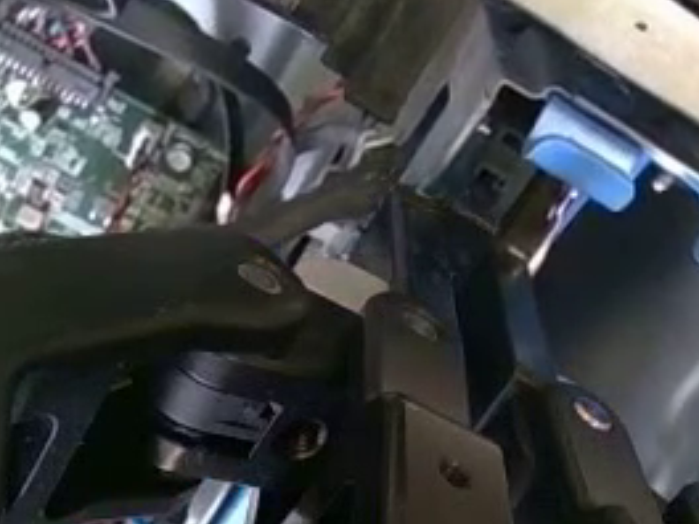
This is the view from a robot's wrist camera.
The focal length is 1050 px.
So how far away from us is the spot at <665, 96> in this picture, in centimeters? Format: JSON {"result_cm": 13.2}
the depth at the spot at <692, 387>, in centimeters? Format: JSON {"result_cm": 19.9}
how far the spot at <313, 467> from the spot at <665, 96>
Measure in centimeters. Format: JSON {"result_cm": 6.4}
